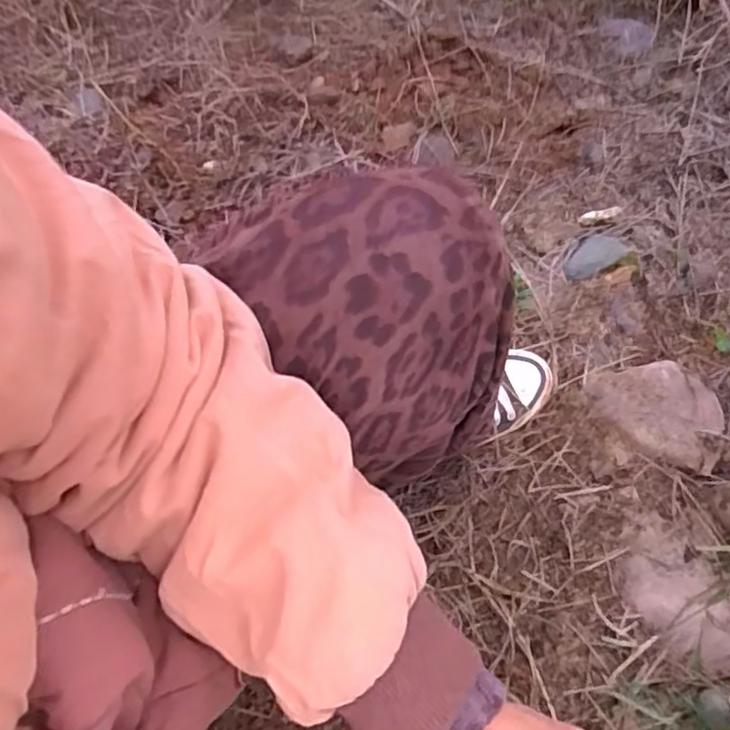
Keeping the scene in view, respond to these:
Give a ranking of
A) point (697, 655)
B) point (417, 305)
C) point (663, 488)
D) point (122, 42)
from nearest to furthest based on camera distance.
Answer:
1. point (417, 305)
2. point (697, 655)
3. point (663, 488)
4. point (122, 42)

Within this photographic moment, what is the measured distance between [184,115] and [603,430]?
2.171 feet

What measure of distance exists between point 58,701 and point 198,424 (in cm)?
10.7

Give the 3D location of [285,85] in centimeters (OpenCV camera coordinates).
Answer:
(-10.3, -37.2, 85.4)

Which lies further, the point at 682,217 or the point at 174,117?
the point at 174,117

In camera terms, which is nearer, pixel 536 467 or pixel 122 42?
pixel 536 467

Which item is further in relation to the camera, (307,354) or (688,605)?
(688,605)

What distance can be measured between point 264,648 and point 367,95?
76.1cm

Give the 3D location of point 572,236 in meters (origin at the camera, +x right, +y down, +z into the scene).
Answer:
(0.260, -0.160, 0.767)

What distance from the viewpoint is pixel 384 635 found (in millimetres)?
253

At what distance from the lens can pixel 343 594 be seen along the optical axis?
0.254 metres

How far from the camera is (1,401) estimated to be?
196 mm

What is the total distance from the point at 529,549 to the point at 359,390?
43.4cm

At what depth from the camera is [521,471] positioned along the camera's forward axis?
2.252ft

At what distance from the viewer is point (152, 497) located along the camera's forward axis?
0.875ft

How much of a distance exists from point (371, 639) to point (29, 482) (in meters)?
0.136

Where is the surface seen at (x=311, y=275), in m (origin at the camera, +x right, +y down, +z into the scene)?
(-0.023, -0.041, 0.292)

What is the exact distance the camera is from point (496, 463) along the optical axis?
26.75 inches

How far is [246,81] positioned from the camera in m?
0.853

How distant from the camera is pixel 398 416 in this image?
0.326 meters

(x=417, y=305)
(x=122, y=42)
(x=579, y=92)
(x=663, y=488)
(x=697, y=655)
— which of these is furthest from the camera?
(x=122, y=42)

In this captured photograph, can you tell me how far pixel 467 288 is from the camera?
0.952 feet

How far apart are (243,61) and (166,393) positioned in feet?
2.468
